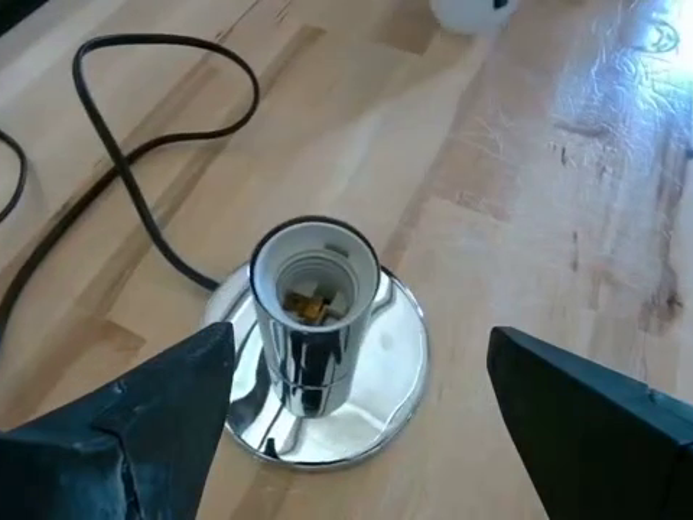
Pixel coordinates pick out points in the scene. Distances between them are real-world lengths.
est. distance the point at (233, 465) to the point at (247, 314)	6.5 cm
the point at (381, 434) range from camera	19.0 cm
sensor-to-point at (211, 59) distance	30.6 cm
